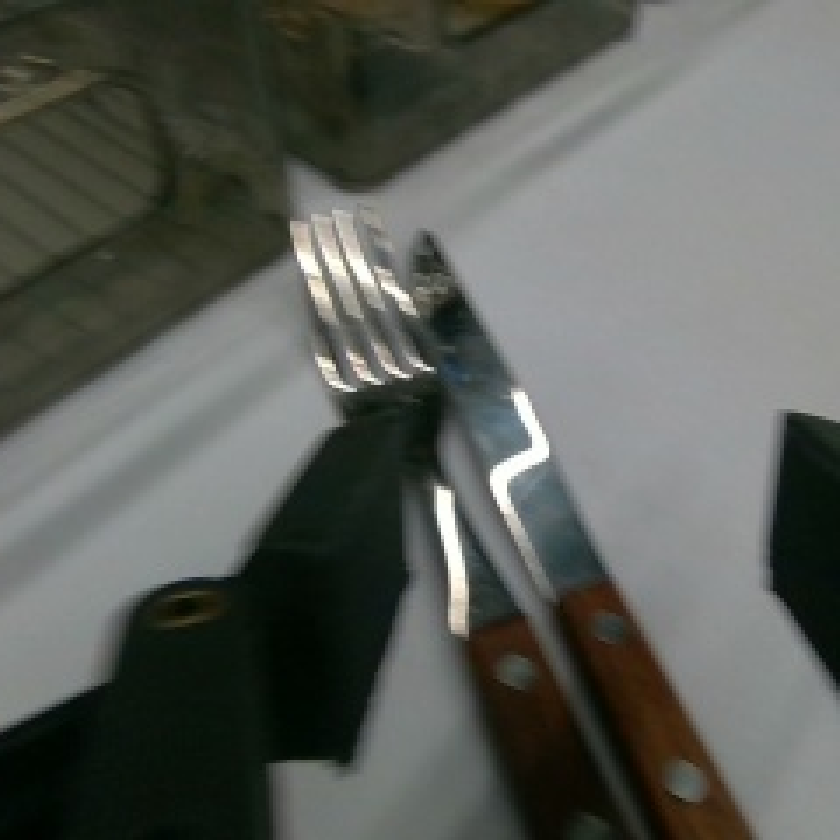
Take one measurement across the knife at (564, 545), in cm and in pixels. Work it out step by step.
Actual size ≈ 1.4 cm
Opposite edges: (525, 566), (587, 534)
Apparent size = √((587 - 525)² + (566 - 534)²) = 70 px
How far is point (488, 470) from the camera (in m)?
0.16
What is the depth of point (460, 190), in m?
0.22
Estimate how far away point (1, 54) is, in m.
0.12
